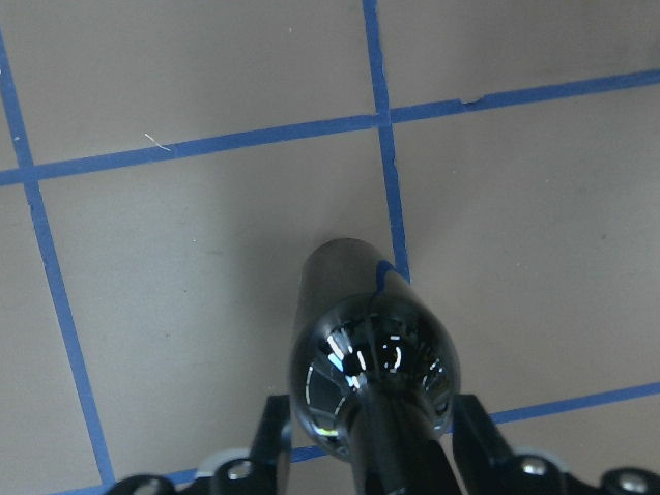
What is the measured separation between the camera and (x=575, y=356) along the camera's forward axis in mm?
378

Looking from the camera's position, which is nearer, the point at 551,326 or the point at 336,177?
the point at 336,177

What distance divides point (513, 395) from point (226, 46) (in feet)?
1.11

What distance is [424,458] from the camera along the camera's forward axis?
131mm

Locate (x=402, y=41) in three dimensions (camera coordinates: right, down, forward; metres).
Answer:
(0.050, -0.142, 0.330)

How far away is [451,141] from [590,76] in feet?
0.36

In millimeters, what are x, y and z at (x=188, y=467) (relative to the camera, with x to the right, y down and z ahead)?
(-110, 171, 372)

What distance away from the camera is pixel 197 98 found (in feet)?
1.07

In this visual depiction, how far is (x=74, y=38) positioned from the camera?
31.6 cm

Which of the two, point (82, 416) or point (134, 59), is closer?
point (134, 59)

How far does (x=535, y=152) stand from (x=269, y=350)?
0.24m

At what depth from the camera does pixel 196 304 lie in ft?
1.15

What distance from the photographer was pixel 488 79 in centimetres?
33.8

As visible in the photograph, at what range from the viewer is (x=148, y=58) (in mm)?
321

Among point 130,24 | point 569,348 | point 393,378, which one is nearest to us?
point 393,378

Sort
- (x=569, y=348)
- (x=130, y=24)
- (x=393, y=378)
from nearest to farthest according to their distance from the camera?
(x=393, y=378)
(x=130, y=24)
(x=569, y=348)

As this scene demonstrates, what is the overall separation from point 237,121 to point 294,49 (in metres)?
0.06

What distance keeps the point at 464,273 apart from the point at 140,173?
245 millimetres

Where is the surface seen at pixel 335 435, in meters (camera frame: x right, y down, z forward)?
(0.002, 0.070, 0.178)

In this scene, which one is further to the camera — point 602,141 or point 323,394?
point 602,141

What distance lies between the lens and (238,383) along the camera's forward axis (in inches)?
14.31

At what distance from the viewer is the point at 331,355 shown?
0.615 ft

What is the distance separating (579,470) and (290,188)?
0.33 metres
